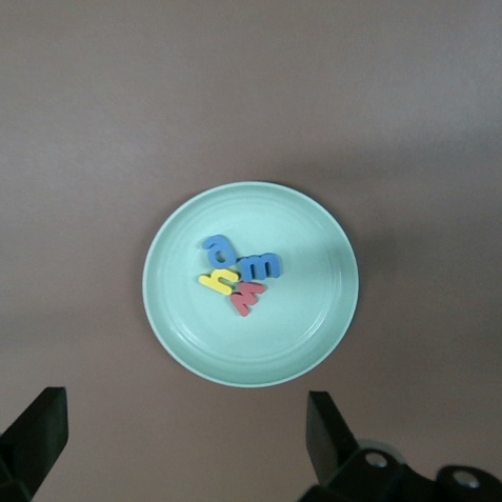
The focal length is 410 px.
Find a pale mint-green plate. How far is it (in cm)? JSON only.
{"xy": [298, 321], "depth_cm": 40.7}
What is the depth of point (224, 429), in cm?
44.5
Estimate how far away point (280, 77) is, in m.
0.36
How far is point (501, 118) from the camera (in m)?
0.36
